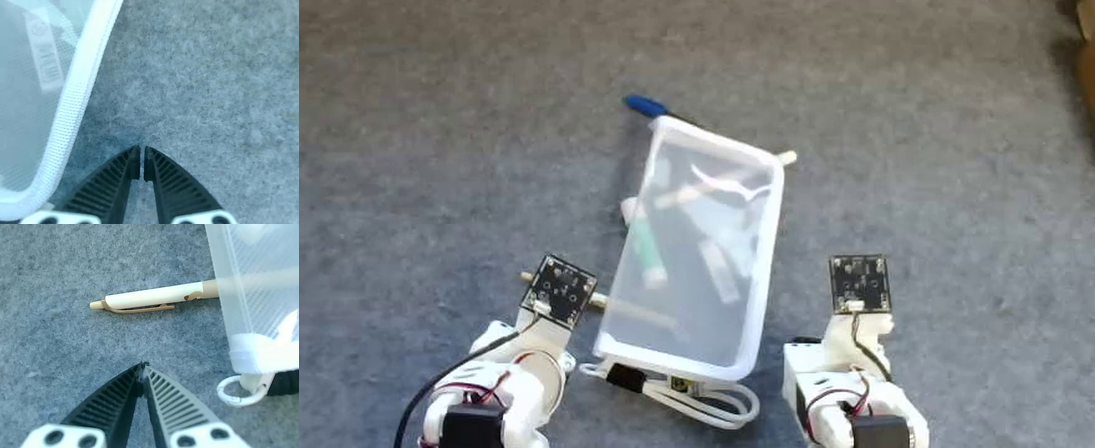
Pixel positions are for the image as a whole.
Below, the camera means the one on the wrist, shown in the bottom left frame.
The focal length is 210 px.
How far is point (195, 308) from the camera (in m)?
0.13
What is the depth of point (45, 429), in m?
0.07
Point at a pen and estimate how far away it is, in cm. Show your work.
Pixel: (149, 298)
Endpoints: (92, 309), (217, 290)
Size in the image = √((217 − 92)² + (309 − 290)²) = 126 px
Real size ≈ 8.3 cm
Distance = focal length × real size ÷ size in the image = 210 × 8.3 ÷ 126 = 13.8 cm
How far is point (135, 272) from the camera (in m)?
0.14
